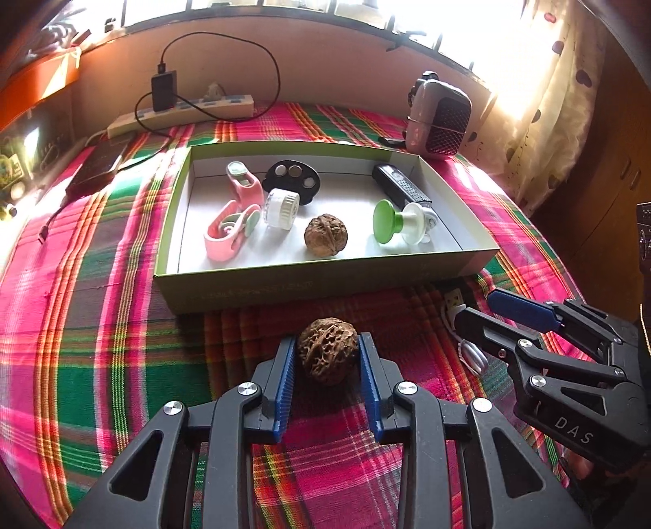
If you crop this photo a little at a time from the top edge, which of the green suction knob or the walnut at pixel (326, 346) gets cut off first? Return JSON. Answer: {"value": "the green suction knob"}
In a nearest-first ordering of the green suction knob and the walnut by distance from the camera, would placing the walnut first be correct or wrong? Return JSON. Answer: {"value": "correct"}
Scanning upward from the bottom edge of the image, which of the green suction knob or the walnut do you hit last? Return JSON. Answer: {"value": "the green suction knob"}
